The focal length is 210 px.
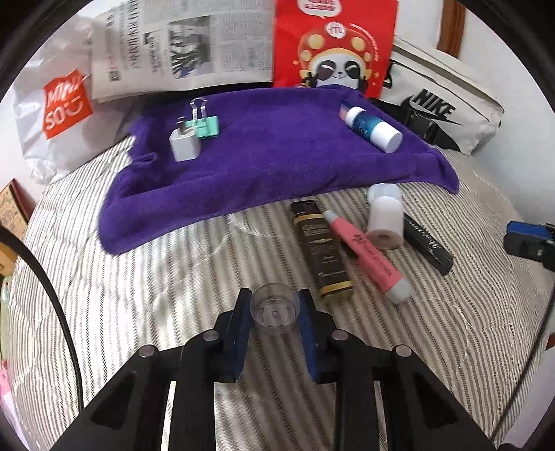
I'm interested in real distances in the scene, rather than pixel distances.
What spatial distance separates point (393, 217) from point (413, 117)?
316mm

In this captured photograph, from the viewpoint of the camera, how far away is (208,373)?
0.058 meters

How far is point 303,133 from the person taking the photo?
0.776ft

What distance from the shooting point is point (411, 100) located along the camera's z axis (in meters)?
0.291

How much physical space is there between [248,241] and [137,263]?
0.287 ft

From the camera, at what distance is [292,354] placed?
109 mm

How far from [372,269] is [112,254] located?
7.82 inches

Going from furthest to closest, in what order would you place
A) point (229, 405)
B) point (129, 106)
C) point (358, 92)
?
point (358, 92), point (129, 106), point (229, 405)

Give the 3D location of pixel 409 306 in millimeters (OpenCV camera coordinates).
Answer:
(97, 47, 125)

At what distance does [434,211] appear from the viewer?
181 millimetres

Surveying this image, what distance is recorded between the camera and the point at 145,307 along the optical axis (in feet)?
0.389

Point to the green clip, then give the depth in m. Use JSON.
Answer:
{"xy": [208, 127], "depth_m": 0.220}

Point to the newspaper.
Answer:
[180,45]

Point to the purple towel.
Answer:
(271,160)

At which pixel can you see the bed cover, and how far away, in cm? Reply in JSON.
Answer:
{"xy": [139, 295], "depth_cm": 12.3}

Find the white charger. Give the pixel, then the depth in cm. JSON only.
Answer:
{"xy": [185, 146], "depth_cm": 18.6}

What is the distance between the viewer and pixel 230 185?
139 mm

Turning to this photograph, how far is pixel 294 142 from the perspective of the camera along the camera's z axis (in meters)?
0.223

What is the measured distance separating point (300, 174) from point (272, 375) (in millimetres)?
135

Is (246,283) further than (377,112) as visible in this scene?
No

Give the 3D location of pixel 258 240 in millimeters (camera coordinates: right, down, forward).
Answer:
(-11, 0, 152)

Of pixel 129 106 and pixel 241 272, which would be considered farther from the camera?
pixel 129 106

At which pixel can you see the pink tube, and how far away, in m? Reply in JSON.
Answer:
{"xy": [368, 255], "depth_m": 0.136}
